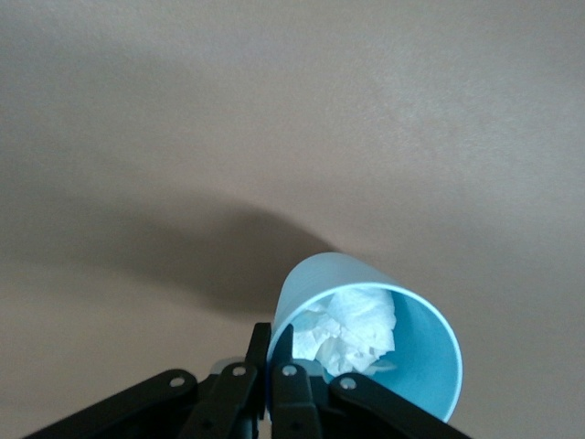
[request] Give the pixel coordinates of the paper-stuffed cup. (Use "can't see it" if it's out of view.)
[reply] column 371, row 343
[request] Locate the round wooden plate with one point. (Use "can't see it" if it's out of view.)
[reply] can't see it
